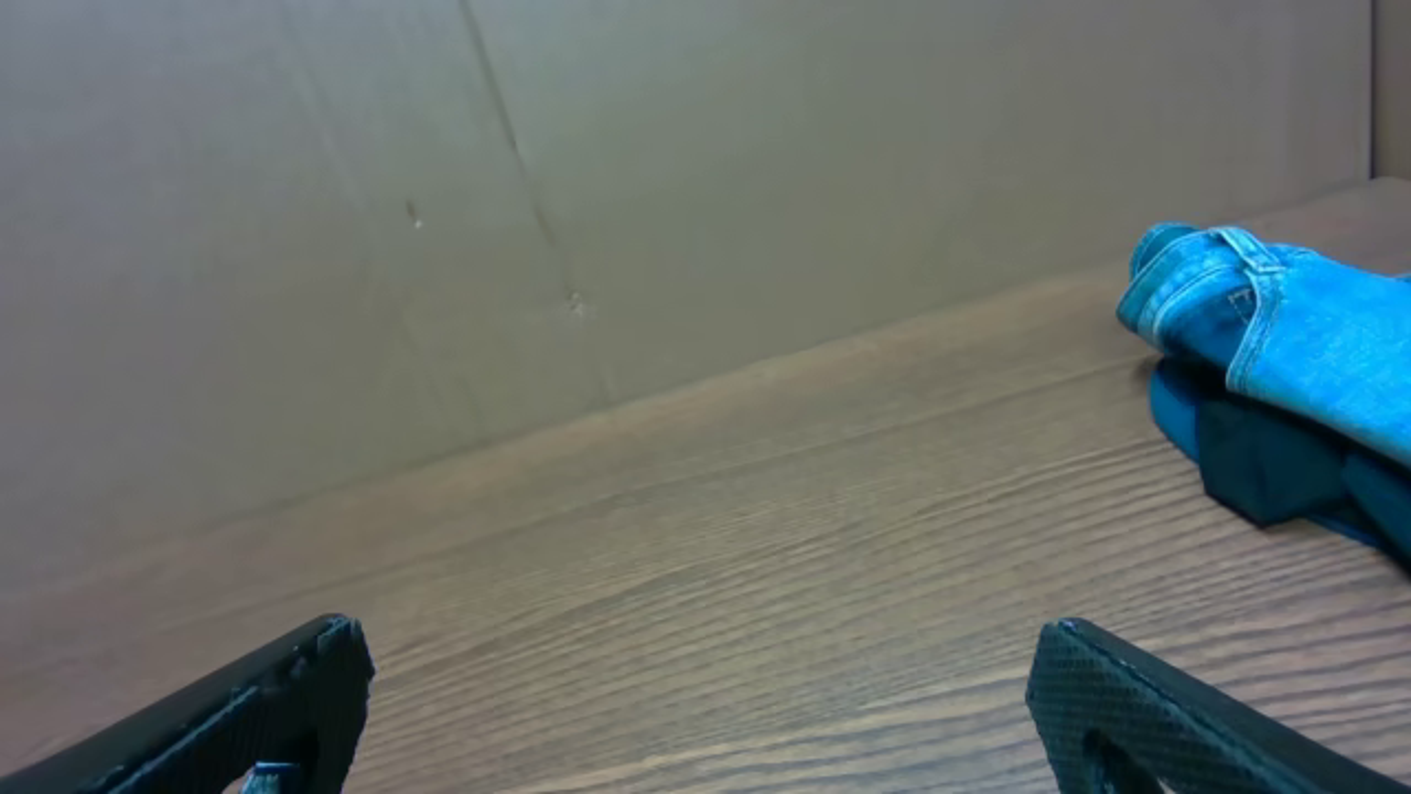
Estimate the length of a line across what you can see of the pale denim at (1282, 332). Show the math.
Real size ≈ 6.8 cm
Endpoints: (1255, 398), (1316, 254)
Size in pixels = √((1316 − 1255)² + (398 − 254)²) = 156 px
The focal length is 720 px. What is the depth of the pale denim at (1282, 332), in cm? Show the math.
Depth = focal length × real size ÷ size in pixels = 720 × 6.8 ÷ 156 = 31.4 cm
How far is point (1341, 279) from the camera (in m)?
0.30
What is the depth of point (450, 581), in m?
0.48
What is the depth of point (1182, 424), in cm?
37.3
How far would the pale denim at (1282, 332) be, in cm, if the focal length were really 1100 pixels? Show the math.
Depth = focal length × real size ÷ size in pixels = 1100 × 6.8 ÷ 156 = 47.9 cm
